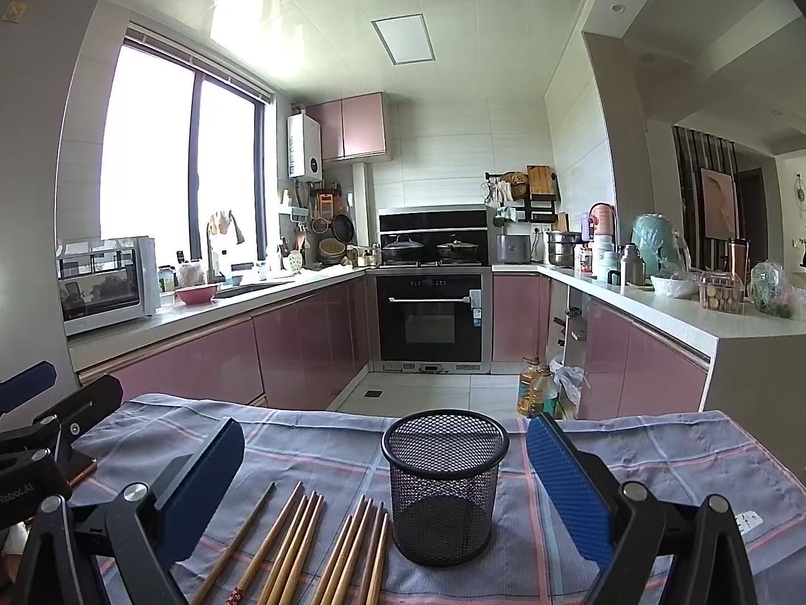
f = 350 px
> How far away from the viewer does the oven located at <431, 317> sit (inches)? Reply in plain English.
Measured from the camera, the oven located at <431, 317> is 95.8 in away.
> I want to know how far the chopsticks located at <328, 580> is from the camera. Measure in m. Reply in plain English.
Measured from the camera, the chopsticks located at <328, 580> is 0.198 m away.
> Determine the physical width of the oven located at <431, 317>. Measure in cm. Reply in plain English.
The physical width of the oven located at <431, 317> comes out to 87.1 cm.
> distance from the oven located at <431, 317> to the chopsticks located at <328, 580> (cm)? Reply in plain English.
The distance separating the oven located at <431, 317> and the chopsticks located at <328, 580> is roughly 227.9 cm.
